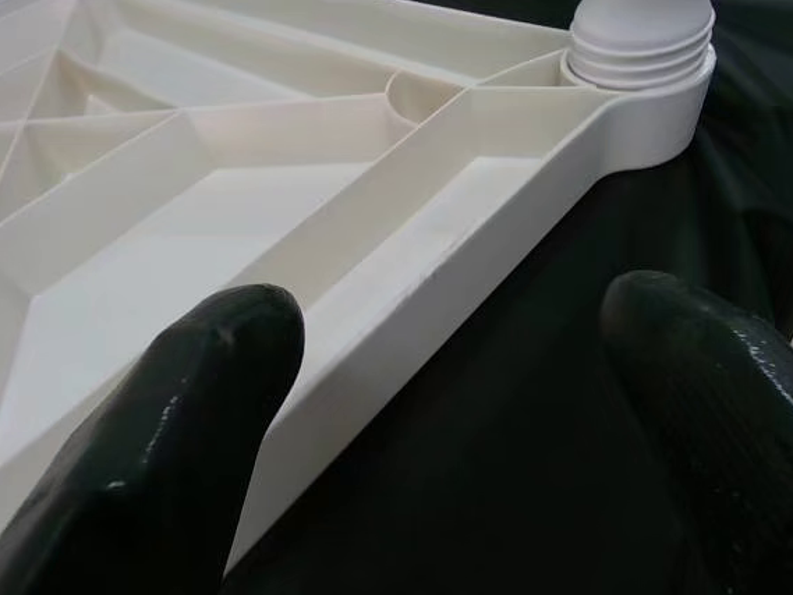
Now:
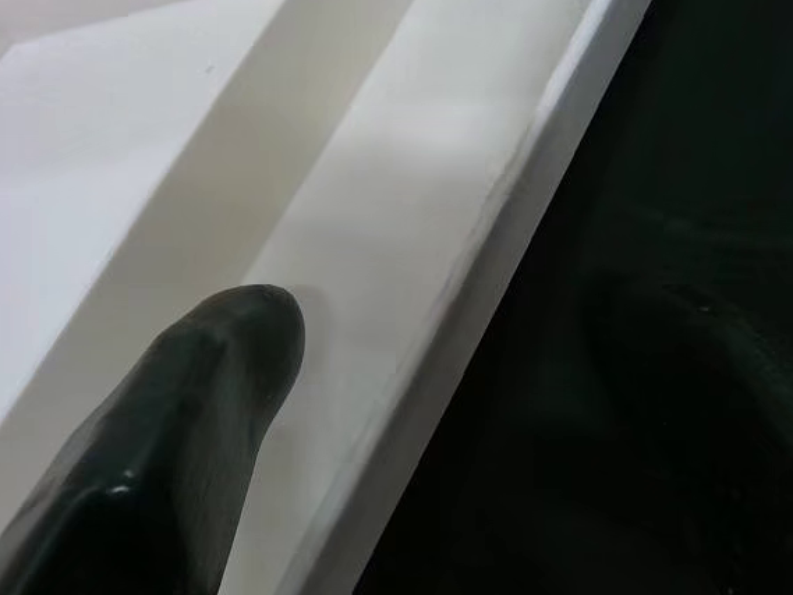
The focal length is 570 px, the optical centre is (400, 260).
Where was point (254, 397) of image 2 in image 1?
on the gripper
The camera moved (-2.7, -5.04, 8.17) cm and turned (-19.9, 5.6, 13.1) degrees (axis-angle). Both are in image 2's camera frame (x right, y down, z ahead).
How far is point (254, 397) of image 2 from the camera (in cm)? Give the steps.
Match in image 1: it moves with the camera, so can't triangulate
Depth by eye ≈ 8.2 cm
